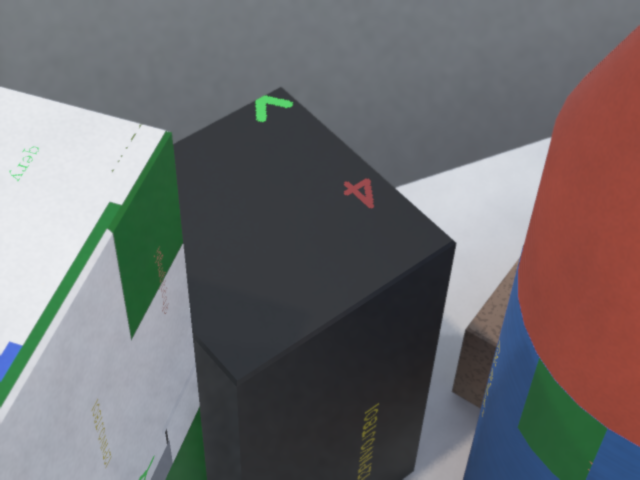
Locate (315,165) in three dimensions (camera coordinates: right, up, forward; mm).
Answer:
(-1, 19, 295)

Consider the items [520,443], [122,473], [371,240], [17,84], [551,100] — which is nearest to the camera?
[122,473]

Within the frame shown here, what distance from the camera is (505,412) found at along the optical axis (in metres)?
0.245

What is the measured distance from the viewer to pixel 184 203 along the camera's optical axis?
11.24 inches

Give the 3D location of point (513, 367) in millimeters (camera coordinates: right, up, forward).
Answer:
(39, -26, 235)

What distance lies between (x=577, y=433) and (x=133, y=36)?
1.893ft

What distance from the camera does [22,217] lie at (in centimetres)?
18.0

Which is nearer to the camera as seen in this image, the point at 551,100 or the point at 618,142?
the point at 618,142

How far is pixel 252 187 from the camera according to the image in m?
0.289

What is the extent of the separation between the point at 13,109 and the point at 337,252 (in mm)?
102

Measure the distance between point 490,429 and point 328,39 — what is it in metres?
0.592

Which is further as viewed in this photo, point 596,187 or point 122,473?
point 122,473

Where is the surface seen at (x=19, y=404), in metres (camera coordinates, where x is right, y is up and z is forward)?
(-0.042, -0.023, 0.163)

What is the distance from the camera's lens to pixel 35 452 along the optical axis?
173mm

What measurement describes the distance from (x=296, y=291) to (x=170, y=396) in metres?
0.046

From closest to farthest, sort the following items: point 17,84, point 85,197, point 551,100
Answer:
1. point 85,197
2. point 17,84
3. point 551,100

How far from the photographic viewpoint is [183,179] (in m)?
0.290

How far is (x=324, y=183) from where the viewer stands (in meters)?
0.291

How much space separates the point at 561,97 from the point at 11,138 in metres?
0.847

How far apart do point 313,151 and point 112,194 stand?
0.119 meters

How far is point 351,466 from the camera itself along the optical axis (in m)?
0.331

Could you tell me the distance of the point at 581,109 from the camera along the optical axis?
199 mm

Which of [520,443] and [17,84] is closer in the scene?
[520,443]
